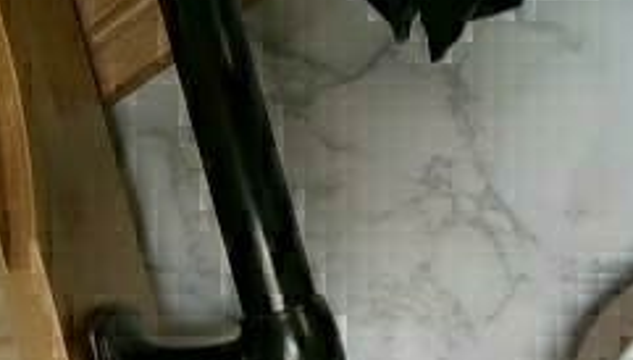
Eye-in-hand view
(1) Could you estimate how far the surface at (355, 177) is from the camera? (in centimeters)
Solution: 30.9cm.
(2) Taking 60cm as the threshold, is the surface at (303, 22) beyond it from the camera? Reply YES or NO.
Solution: NO.
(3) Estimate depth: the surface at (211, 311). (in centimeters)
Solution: 31.1cm.
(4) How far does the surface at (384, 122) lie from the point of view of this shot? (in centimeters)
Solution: 30.9cm.
